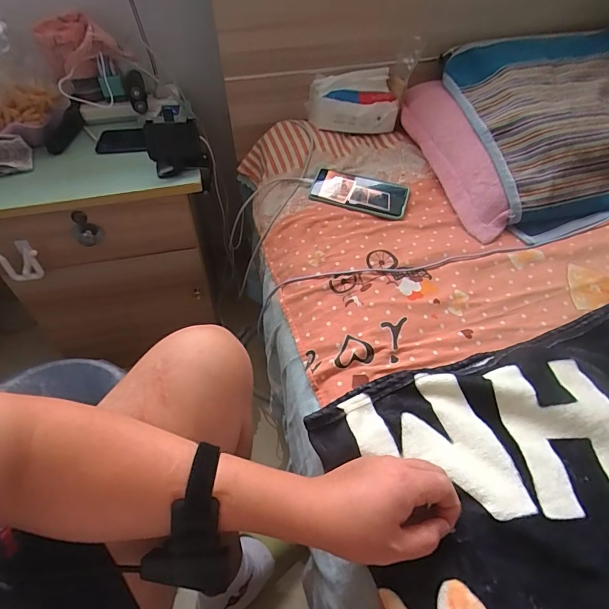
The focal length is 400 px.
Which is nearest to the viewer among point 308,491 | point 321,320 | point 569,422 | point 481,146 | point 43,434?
point 43,434

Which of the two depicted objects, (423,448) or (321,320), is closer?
(423,448)

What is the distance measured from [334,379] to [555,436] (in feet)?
0.77

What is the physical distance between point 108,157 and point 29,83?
0.15 meters

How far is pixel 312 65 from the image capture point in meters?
0.82

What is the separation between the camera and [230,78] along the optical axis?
0.80 metres

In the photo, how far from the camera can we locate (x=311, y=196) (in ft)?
2.29

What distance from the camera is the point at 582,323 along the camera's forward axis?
1.705ft

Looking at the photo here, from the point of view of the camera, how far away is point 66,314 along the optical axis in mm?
804

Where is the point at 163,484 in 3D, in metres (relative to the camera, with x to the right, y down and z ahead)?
(-0.109, 0.139, 0.310)

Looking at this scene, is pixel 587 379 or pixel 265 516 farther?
pixel 587 379

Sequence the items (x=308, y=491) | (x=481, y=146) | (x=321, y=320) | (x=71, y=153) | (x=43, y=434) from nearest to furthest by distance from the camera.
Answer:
1. (x=43, y=434)
2. (x=308, y=491)
3. (x=321, y=320)
4. (x=481, y=146)
5. (x=71, y=153)

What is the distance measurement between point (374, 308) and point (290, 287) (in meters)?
0.14

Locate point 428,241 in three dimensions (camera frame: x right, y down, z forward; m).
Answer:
(0.193, -0.099, 0.631)

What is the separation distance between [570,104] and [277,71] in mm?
538

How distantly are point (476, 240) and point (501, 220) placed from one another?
5.4 centimetres

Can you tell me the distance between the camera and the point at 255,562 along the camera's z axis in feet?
2.09

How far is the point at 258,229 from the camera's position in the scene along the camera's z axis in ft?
2.36

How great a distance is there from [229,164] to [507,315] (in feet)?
2.49

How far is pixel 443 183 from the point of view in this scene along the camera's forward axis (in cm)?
69.4

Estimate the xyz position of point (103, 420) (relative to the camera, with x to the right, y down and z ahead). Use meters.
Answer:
(-0.161, 0.093, 0.323)

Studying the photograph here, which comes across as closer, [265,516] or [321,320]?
[265,516]

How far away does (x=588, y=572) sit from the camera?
0.31 meters
